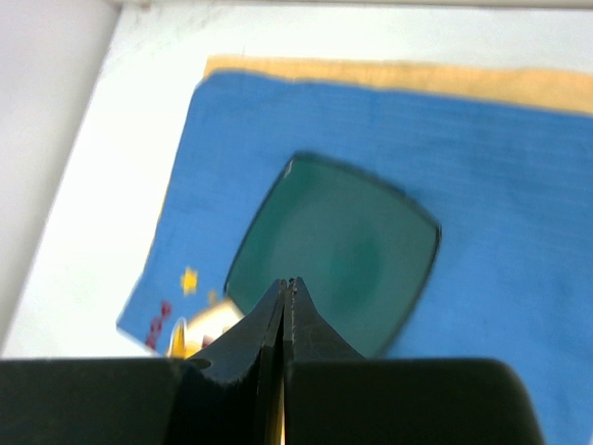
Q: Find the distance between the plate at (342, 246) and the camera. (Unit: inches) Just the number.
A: 14.8
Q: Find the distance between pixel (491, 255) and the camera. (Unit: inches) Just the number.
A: 12.6
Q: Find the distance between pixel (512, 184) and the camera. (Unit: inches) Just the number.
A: 12.6
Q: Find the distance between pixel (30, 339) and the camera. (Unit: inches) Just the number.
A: 24.6
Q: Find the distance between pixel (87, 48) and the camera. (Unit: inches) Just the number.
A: 25.8
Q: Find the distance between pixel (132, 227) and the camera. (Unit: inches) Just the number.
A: 21.7
